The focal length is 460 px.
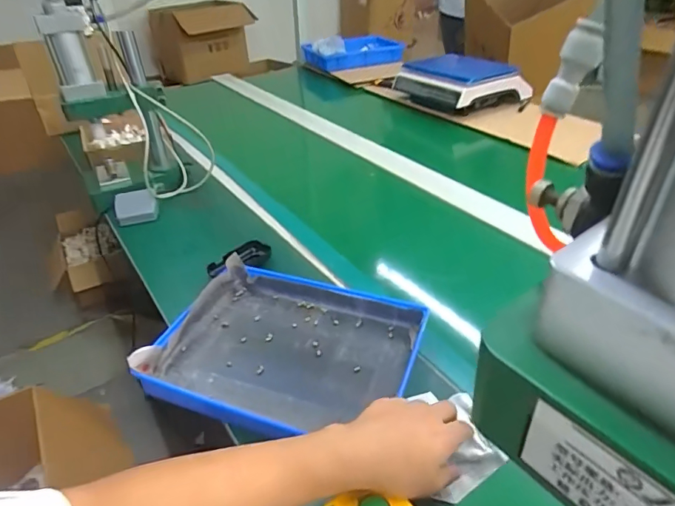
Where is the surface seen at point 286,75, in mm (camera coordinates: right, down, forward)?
(-207, -716, 1844)

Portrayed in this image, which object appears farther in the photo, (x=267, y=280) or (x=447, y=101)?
(x=447, y=101)

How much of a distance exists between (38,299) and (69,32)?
1.516 m

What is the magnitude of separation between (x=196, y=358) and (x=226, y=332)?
5.8 centimetres

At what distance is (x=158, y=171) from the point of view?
3.440ft

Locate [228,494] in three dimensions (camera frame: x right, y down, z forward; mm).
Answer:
(-90, 199, 378)

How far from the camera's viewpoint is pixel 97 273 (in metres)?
1.773

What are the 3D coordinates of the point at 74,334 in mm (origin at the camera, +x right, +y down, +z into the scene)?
(-982, 305, 1712)

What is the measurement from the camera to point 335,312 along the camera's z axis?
2.230 feet

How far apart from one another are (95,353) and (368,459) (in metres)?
1.509

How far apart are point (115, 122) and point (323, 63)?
1005mm

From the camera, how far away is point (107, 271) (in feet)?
5.699

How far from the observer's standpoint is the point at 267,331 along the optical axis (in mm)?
656

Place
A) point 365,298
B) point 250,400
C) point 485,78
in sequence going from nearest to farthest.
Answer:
point 250,400, point 365,298, point 485,78

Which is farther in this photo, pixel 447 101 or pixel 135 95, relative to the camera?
pixel 447 101

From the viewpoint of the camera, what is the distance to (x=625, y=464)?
12.5 cm

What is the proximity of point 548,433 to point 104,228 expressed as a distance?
6.688 ft

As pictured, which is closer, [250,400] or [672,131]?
[672,131]

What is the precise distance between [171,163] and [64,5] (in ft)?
1.166

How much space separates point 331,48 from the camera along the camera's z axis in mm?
1866

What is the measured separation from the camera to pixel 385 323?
655 mm

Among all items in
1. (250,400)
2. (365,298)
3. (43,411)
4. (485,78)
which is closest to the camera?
(250,400)

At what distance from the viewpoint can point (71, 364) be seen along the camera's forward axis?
5.188 ft
